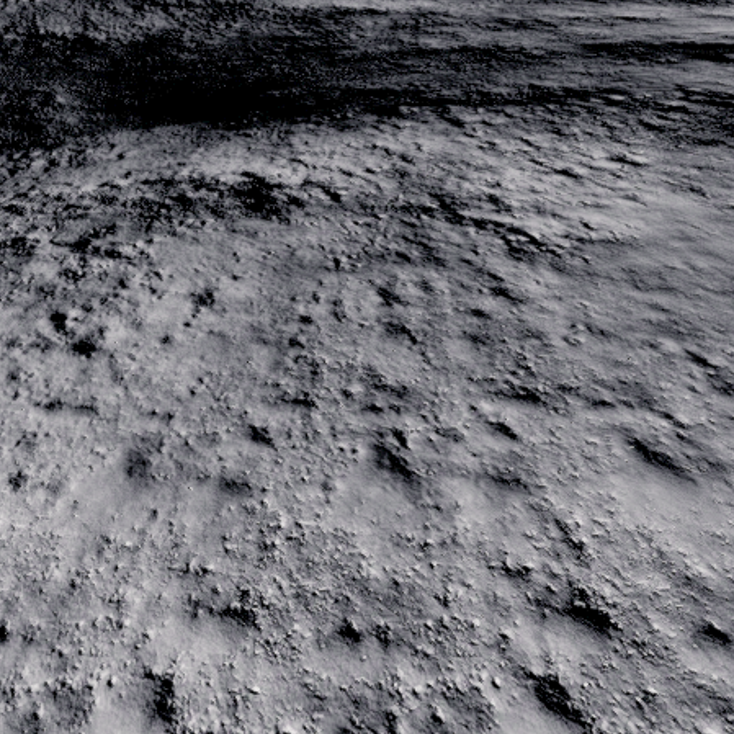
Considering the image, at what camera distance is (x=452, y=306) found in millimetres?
12524

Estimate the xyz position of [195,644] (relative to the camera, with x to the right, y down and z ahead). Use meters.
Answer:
(-1.92, 3.16, 6.29)

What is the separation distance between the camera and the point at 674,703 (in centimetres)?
514

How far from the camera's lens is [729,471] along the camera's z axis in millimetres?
7474

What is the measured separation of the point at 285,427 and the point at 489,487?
372 centimetres

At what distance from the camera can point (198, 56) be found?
183ft

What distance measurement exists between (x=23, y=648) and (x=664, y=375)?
10511mm

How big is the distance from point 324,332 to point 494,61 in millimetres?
40560

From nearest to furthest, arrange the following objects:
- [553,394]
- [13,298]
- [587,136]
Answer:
[553,394] < [13,298] < [587,136]

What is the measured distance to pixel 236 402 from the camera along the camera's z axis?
33.4 ft

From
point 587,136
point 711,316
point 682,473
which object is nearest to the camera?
point 682,473

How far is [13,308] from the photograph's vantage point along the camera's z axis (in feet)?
49.7

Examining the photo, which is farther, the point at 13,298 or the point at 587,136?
the point at 587,136

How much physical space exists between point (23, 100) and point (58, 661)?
59.2m

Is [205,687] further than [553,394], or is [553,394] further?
[553,394]

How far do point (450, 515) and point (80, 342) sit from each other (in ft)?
32.6

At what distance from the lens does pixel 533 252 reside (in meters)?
14.6

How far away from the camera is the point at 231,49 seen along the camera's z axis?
56.5 meters

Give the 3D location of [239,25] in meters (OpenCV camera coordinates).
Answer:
(-15.52, -42.42, 65.39)

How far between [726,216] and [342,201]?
1341 centimetres

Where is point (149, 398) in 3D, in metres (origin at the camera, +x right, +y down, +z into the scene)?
(-4.15, 0.58, 10.62)

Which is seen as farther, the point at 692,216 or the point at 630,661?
the point at 692,216

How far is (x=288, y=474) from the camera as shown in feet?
27.6
